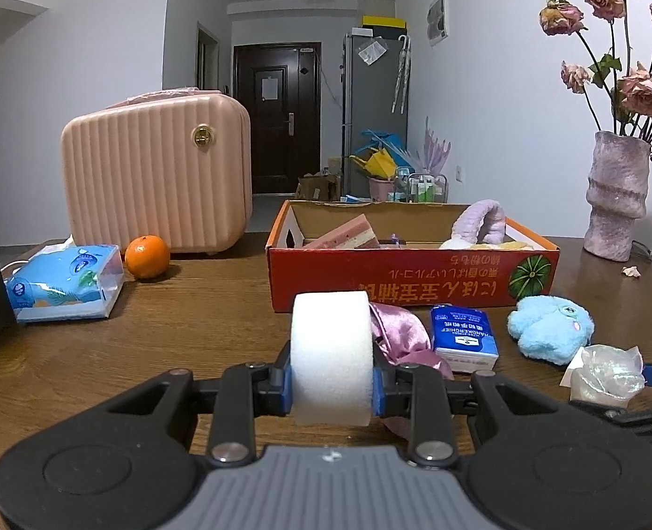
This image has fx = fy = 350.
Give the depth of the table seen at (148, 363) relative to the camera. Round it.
The table seen at (148, 363) lies at roughly 27cm from the camera.

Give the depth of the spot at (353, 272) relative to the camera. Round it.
The spot at (353, 272) lies at roughly 34cm from the camera.

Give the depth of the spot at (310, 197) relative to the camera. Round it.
The spot at (310, 197) lies at roughly 427cm from the camera.

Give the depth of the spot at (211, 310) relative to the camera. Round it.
The spot at (211, 310) lies at roughly 36cm from the camera.

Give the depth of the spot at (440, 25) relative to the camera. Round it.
The spot at (440, 25) lies at roughly 178cm from the camera.

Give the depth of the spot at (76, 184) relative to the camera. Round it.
The spot at (76, 184) lies at roughly 44cm from the camera.

